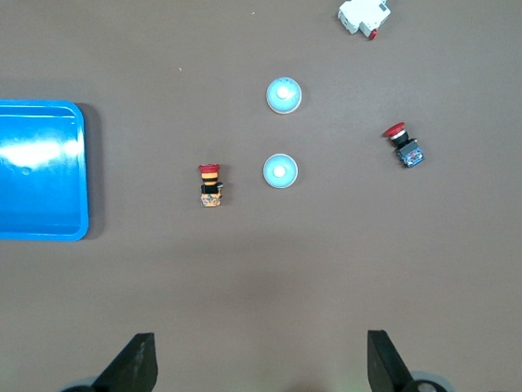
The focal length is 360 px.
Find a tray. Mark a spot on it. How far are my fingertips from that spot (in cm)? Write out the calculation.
Where the fingertips would meet: at (261, 338), depth ~ 16.4 cm
Tray: at (35, 166), depth ~ 70.2 cm
Forward = object depth - fingertip depth = 70.2 - 16.4 = 53.8 cm
Right of the fingertips ~ -48.0 cm
Down from the fingertips ~ -14.1 cm
Distance = sqrt(forward**2 + right**2 + down**2) = sqrt(53.8**2 + (-48.0)**2 + (-14.1)**2) = 73.5 cm
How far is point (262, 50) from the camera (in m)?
0.655
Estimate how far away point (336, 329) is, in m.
0.716
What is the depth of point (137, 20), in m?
0.659
